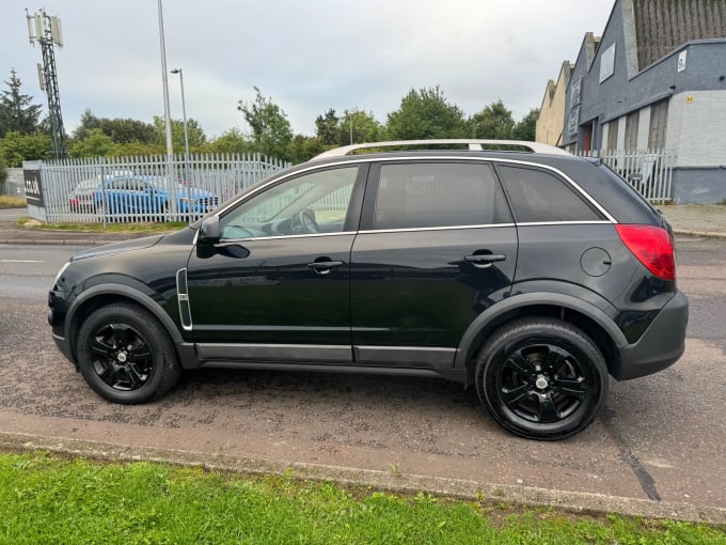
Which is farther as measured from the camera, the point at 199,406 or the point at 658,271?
the point at 199,406

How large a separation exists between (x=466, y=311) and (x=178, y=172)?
50.6 ft

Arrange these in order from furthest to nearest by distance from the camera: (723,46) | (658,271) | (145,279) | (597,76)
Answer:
(597,76) > (723,46) > (145,279) > (658,271)

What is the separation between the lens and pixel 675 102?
56.8 feet

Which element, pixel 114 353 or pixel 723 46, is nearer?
pixel 114 353

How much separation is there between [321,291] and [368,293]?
31cm

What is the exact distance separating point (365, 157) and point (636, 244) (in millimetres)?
1771

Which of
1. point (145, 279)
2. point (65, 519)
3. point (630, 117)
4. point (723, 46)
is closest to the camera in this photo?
point (65, 519)

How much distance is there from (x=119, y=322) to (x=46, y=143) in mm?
61133

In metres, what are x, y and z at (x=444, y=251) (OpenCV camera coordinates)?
(0.50, -0.13, 3.17)

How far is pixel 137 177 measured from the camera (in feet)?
55.3

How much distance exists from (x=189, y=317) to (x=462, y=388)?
211 cm

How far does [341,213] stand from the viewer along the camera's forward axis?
11.4 ft

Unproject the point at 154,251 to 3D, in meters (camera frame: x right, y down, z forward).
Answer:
(-1.46, -0.15, 3.62)

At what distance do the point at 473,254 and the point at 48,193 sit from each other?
19.5m

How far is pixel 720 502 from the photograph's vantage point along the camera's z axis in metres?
2.58

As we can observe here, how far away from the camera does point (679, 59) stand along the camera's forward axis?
16875 millimetres

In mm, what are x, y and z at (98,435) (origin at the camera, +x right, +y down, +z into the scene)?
(-1715, 1057, 3352)

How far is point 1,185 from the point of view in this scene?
40.4 meters

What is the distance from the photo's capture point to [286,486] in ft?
8.64

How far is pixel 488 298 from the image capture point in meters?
3.13

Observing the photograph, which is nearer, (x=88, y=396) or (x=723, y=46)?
(x=88, y=396)

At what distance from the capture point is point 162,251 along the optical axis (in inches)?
142
